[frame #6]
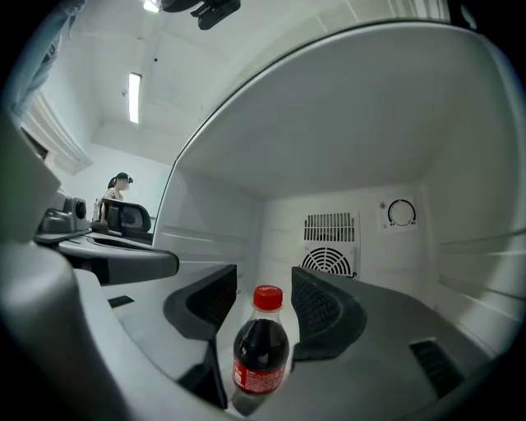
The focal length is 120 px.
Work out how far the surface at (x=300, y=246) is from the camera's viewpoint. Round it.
23 centimetres
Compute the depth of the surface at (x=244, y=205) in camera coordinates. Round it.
28 centimetres
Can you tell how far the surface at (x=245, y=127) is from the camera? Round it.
11 centimetres
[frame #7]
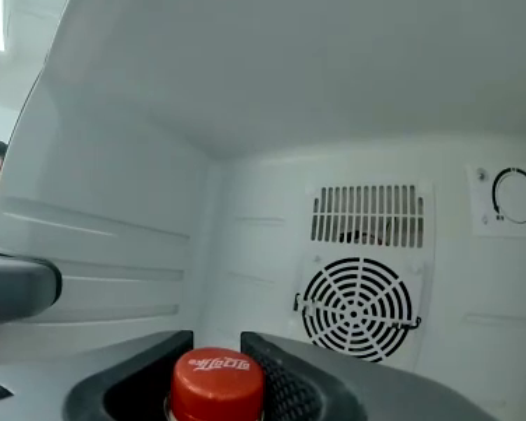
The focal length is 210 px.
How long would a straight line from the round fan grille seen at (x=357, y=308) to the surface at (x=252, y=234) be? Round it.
12 centimetres
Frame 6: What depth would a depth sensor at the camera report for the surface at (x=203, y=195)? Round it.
22 centimetres
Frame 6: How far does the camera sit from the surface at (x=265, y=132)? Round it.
11 centimetres
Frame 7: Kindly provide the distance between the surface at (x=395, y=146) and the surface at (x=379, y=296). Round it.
13 centimetres
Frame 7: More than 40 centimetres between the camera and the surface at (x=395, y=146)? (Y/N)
N
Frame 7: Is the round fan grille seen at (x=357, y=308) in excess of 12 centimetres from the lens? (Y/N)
Y
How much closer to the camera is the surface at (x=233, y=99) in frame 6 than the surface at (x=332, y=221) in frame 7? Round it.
11 centimetres
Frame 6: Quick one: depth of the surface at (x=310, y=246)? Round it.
21 centimetres
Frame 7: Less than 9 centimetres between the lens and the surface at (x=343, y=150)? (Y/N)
N
